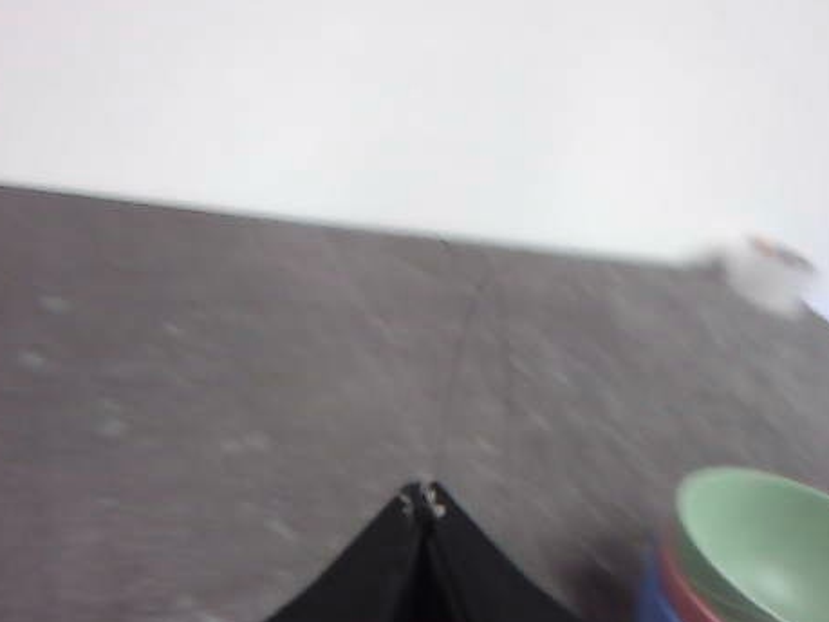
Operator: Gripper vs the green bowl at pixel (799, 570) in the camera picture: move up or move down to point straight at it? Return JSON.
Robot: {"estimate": "down"}
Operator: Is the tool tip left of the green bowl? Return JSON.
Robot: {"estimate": true}
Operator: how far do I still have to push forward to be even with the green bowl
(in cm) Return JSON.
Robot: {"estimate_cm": 28.4}
